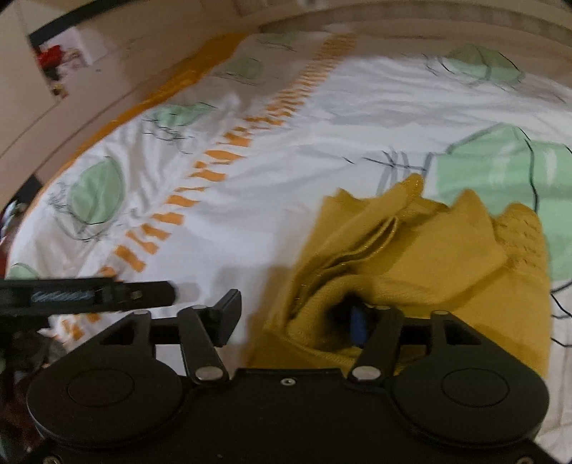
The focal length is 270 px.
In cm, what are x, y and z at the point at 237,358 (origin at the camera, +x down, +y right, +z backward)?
(9.1, -3.8, -17.8)

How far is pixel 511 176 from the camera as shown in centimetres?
20.6

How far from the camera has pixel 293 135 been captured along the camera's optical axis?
373mm

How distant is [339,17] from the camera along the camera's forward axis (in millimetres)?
726

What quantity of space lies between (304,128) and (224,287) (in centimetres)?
26.6

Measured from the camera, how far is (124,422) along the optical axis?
35 mm

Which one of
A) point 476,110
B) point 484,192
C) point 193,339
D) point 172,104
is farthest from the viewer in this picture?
point 172,104

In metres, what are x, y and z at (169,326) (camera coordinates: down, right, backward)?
(0.033, -0.042, -0.084)

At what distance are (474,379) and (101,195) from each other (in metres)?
0.527

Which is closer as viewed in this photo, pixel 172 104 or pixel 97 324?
pixel 97 324

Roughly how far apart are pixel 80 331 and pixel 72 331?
1.3 centimetres

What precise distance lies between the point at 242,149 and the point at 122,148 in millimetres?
265

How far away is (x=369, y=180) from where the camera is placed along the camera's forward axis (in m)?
0.270

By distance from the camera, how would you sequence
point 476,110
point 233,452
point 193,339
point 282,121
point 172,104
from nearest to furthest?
point 233,452
point 193,339
point 476,110
point 282,121
point 172,104

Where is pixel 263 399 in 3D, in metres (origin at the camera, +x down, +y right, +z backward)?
(0.036, -0.005, -0.050)

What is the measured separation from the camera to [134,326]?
76mm

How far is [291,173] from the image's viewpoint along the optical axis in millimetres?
318

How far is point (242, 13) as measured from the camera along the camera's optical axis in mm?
839

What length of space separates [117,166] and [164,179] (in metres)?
0.108

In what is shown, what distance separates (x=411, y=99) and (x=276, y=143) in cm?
24.2

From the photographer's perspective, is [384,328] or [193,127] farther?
[193,127]

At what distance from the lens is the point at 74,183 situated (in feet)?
1.232

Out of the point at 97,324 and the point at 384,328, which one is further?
the point at 97,324
